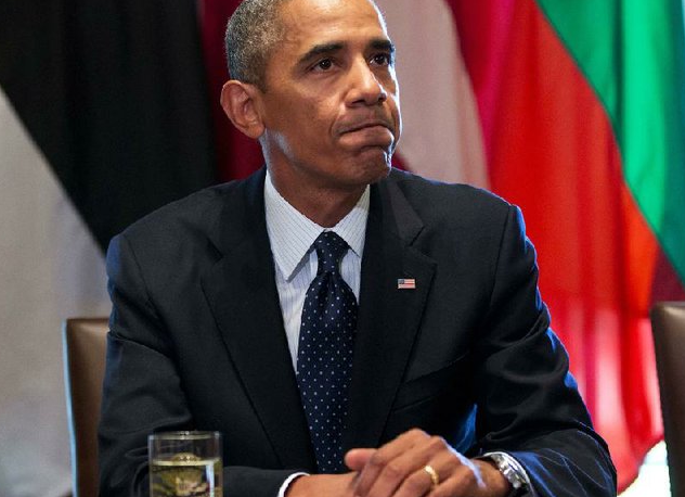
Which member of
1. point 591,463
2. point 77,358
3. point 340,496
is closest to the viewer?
point 340,496

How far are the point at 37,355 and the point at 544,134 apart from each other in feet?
6.01

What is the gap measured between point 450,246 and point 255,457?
0.58 metres

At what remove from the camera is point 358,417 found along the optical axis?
203 centimetres

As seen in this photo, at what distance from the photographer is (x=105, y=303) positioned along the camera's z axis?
3.47 metres

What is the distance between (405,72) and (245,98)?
137 cm

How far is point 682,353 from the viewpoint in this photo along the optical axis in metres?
2.33

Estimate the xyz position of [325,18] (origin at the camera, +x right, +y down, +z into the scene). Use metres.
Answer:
(-0.03, -0.46, 2.18)

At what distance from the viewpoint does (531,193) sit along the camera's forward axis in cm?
370

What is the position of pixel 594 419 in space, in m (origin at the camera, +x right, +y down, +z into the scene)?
(0.84, 0.57, 3.60)

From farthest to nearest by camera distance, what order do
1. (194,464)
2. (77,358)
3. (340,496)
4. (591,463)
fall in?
(77,358), (591,463), (340,496), (194,464)

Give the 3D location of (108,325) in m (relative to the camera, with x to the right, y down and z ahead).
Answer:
(-0.50, 0.16, 2.30)

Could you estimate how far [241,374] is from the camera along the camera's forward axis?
2.06 meters

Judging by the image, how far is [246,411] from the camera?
6.68ft

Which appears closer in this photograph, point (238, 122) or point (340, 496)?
point (340, 496)

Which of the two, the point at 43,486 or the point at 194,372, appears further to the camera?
the point at 43,486

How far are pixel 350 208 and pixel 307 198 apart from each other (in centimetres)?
10

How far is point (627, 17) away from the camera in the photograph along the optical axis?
3.68m

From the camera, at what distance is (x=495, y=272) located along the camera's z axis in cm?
217

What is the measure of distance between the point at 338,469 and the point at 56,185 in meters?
1.76

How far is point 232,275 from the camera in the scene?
7.11 ft

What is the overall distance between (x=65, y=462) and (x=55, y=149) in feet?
3.25

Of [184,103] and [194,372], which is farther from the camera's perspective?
[184,103]
